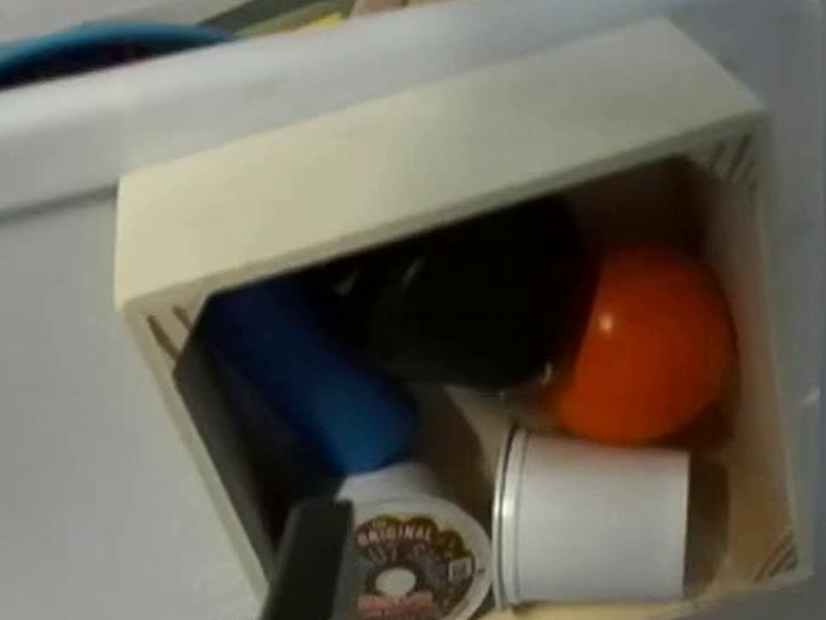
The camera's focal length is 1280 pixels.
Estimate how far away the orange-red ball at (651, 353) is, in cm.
30.7
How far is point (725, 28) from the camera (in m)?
0.319
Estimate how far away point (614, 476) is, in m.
0.308
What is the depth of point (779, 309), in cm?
29.0
